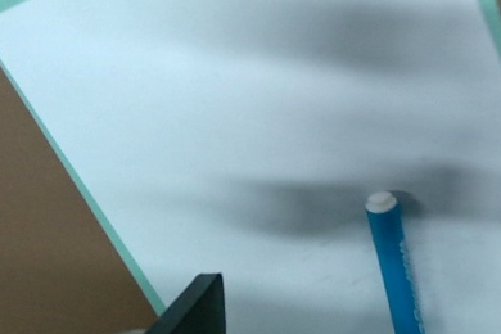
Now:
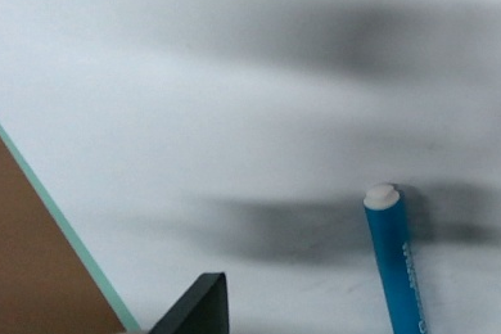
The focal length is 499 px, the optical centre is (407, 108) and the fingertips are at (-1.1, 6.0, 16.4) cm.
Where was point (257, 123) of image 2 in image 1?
[267, 112]
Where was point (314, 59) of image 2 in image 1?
[316, 58]
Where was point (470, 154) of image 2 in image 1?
[453, 140]
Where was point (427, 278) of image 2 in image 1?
[417, 251]
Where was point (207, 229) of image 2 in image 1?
[221, 205]
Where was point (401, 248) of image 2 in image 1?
[397, 245]
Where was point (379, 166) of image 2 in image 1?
[375, 153]
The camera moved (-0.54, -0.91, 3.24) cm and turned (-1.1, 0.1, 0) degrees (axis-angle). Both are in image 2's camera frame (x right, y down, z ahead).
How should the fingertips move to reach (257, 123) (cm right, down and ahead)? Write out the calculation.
Match in image 1: (267, 112)
Lens distortion: small
Corrected for the turn = (267, 112) rotated by (1.1, -0.1, 0) degrees = (266, 102)
Shift in y = 102 − 123 = -21 px
Pixels from centre = 102 − 108 = -6 px
Depth = (focal length × move down − pixels from centre × move ahead) ÷ shift = (499 × (-0.91) − (-6) × 3.24) ÷ (-21) = (-454.09 − (-19.44)) ÷ (-21) = -434.65 ÷ (-21) = 20.7 cm
Right of the camera = (x − centre x) × depth ÷ focal length = (257 − 407) × 20.7 ÷ 499 = -6.2 cm
Down from the camera = (y − centre y) × depth ÷ focal length = (123 − 108) × 20.7 ÷ 499 = 0.6 cm
From the fingertips = (right, down, depth) − fingertips = (-6.2, 0.6, 20.7) − (-1.1, 6.0, 16.4) = (-5.1, -5.4, 4.3) cm
Between the fingers? no
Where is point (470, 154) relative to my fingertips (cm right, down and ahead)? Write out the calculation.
Match in image 1: (453, 140)
Lens distortion: small
Corrected for the turn = (453, 140) rotated by (1.1, -0.1, 0) degrees = (452, 130)
Shift in y = 130 − 154 = -24 px
Pixels from centre = 130 − 108 = 22 px
Depth = (focal length × move down − pixels from centre × move ahead) ÷ shift = (499 × (-0.91) − 22 × 3.24) ÷ (-24) = (-454.09 − 71.28) ÷ (-24) = -525.37 ÷ (-24) = 21.9 cm
Right of the camera = (x − centre x) × depth ÷ focal length = (470 − 407) × 21.9 ÷ 499 = 2.8 cm
Down from the camera = (y − centre y) × depth ÷ focal length = (154 − 108) × 21.9 ÷ 499 = 2.0 cm
From the fingertips = (right, down, depth) − fingertips = (2.8, 2.0, 21.9) − (-1.1, 6.0, 16.4) = (3.9, -4.0, 5.5) cm
Between the fingers? no
